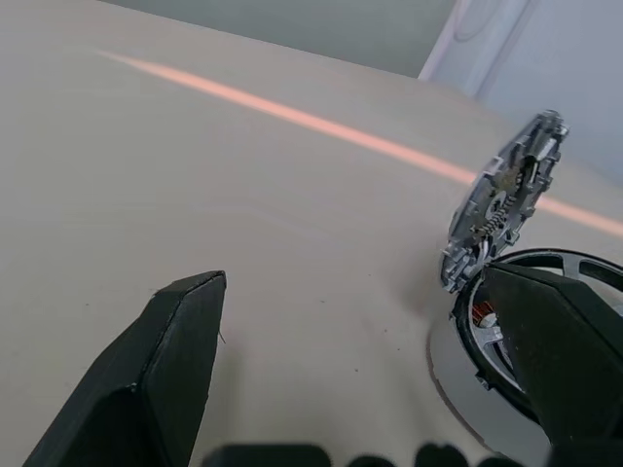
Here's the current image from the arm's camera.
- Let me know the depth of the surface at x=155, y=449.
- 62 mm
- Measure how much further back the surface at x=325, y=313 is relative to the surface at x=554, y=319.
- 117 mm
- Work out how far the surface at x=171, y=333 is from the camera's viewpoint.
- 69 mm
